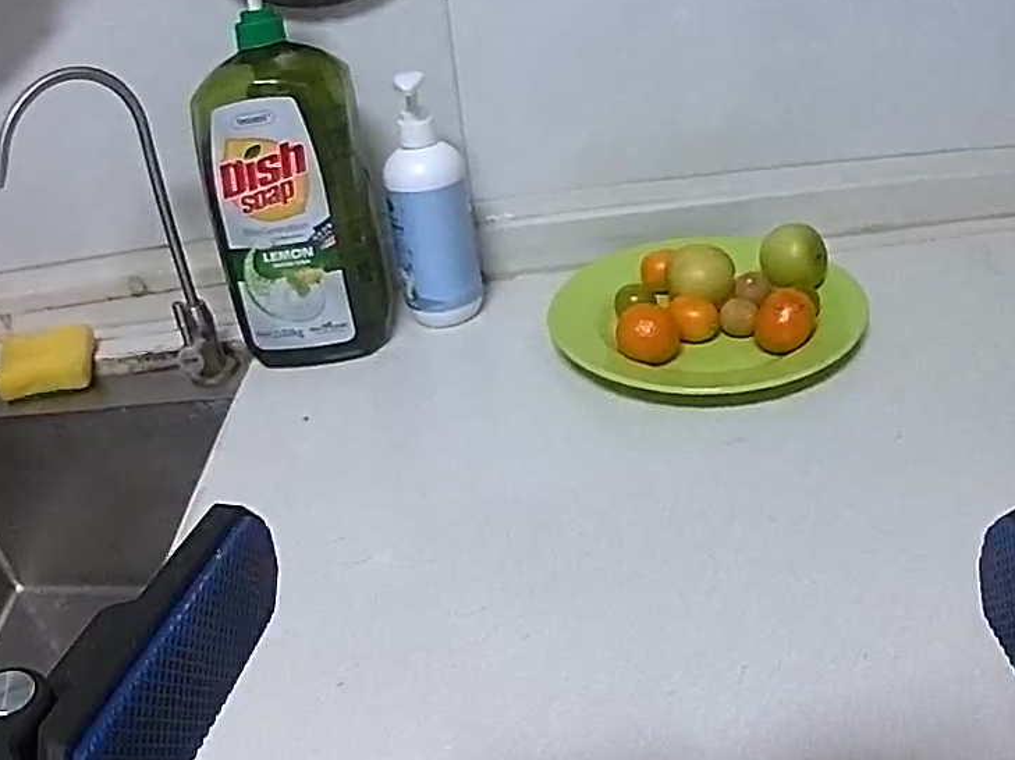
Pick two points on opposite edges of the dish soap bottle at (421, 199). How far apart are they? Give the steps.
Physical size ≈ 6.0 cm
Edge pixels: (386, 205), (470, 192)
Apparent size = √((470 - 386)² + (205 - 192)²) = 85 px
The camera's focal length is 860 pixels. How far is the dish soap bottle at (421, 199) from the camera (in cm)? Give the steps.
Depth = focal length × physical size / apparent size = 860 × 6.0 / 85 = 60.7 cm
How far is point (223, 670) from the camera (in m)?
0.090
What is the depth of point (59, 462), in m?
0.584
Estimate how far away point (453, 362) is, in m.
0.580
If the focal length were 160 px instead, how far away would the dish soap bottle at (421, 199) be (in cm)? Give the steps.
Depth = focal length × physical size / apparent size = 160 × 6.0 / 85 = 11.3 cm
